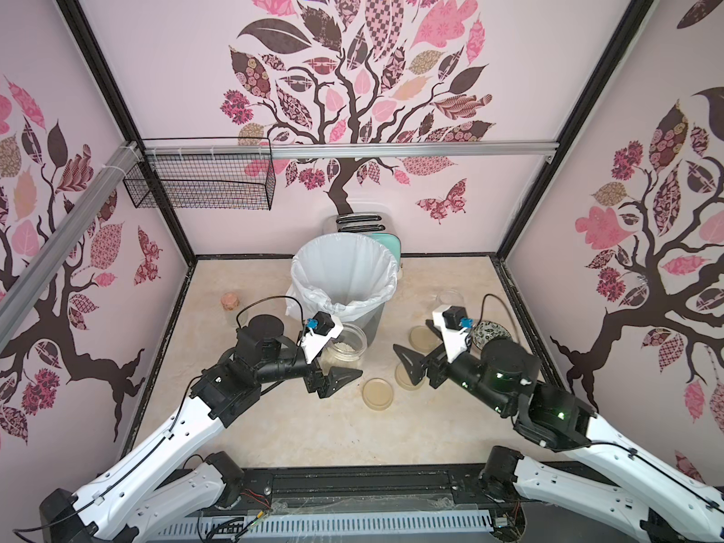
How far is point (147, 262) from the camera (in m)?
0.996
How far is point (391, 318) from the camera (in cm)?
107.1
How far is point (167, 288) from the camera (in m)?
1.138
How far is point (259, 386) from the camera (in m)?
0.523
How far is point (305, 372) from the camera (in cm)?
58.7
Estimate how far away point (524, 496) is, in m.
0.634
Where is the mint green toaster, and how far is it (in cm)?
(379, 226), 107.5 cm
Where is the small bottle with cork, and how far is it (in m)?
(229, 300), 0.967 m
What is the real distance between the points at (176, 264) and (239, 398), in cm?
87.0
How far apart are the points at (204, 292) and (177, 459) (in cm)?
73.1
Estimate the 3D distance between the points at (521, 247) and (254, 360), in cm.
109.1
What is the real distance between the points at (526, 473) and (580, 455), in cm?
22.2
